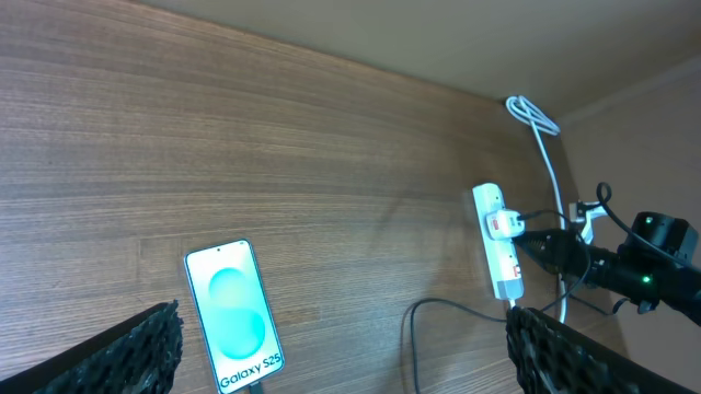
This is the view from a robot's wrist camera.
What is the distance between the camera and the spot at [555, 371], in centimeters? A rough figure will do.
8cm.
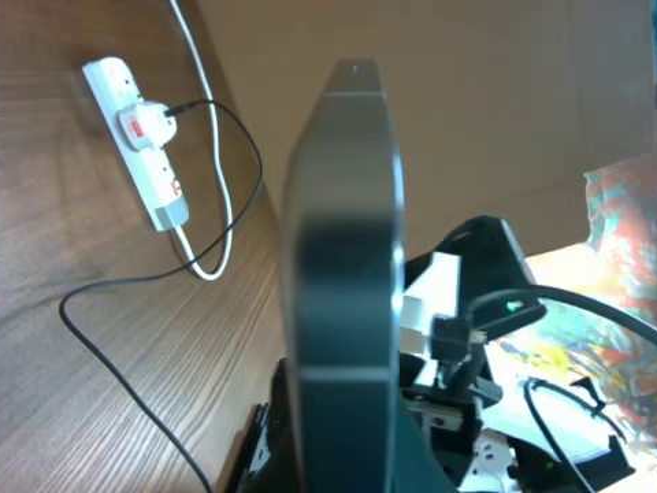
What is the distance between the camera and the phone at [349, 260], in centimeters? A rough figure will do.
5cm.
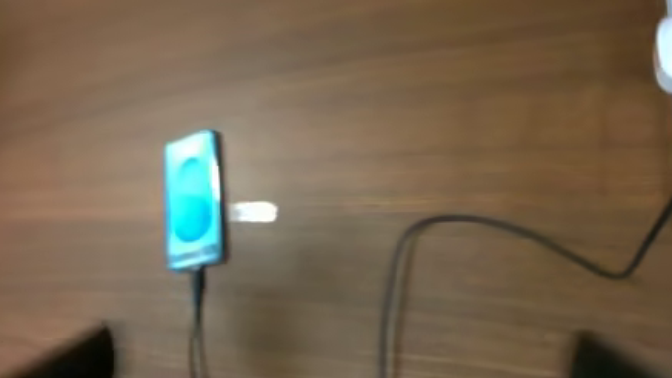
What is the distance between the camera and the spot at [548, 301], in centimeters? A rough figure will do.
37cm.
